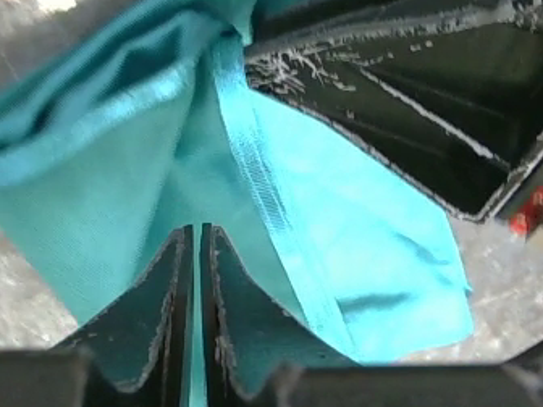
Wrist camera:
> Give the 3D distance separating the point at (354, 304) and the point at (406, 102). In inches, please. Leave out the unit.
5.6
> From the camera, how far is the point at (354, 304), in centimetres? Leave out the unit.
29.3
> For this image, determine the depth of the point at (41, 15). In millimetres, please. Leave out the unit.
160
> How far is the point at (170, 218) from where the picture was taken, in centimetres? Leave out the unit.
20.3
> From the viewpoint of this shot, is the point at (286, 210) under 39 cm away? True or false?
True
